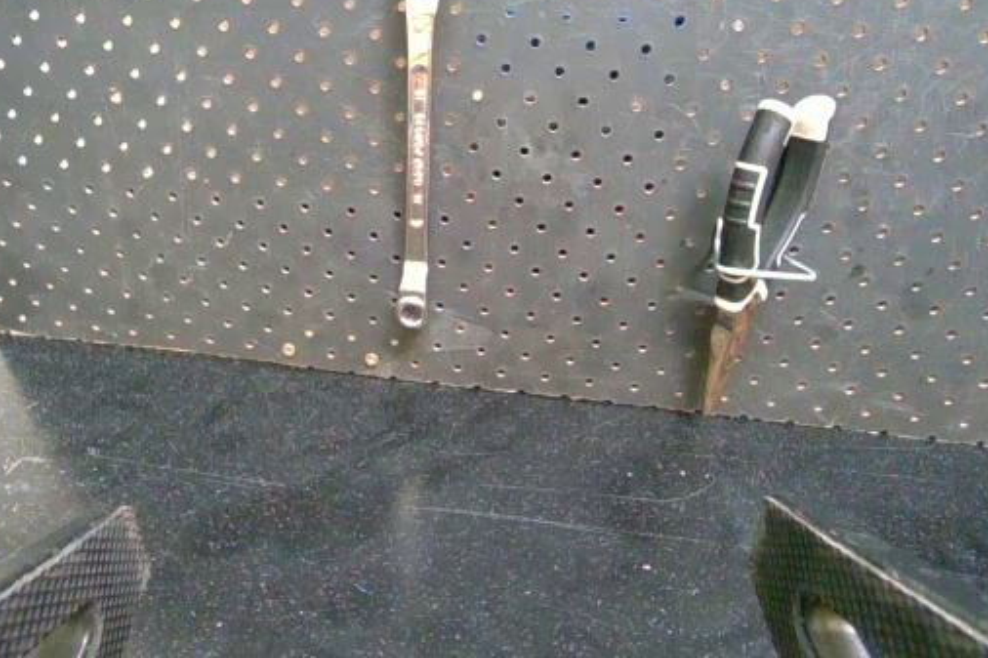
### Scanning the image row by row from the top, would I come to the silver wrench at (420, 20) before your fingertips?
Yes.

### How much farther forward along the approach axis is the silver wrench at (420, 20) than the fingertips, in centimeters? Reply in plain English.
The approach-axis offset between the TCP and the silver wrench at (420, 20) is 25 centimeters.

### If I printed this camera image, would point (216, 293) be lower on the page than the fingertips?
No.

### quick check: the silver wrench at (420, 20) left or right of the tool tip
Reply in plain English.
Relative to the end effector, the silver wrench at (420, 20) falls on the left.

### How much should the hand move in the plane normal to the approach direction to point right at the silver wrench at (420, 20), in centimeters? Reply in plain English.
The sideways and vertical offset from the gripper's axis to the silver wrench at (420, 20) is 2 centimeters left and 6 centimeters up.

